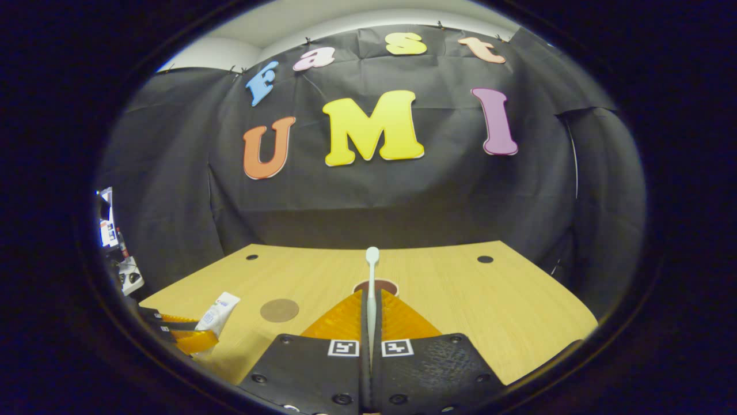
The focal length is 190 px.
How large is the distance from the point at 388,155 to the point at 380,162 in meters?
0.04

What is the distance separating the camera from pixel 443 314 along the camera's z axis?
0.952 feet

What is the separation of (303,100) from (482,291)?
3.264 feet

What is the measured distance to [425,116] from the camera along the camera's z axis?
0.55 meters

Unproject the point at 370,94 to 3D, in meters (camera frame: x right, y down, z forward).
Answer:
(0.001, -0.519, 0.575)

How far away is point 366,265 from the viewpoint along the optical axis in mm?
541

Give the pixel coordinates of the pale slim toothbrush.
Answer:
[371, 282]

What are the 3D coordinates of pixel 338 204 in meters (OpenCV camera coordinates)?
(-0.115, -0.035, 0.656)

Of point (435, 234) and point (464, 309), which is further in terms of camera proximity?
point (435, 234)

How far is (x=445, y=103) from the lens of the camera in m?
0.52

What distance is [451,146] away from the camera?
0.54 m

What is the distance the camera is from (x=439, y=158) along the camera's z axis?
56.1 cm

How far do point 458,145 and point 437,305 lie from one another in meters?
0.54

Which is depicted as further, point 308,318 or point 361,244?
point 361,244

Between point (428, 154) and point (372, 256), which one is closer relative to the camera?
point (372, 256)

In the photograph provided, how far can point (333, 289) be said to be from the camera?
1.371ft

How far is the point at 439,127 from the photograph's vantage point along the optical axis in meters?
0.54

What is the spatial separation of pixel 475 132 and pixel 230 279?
995mm
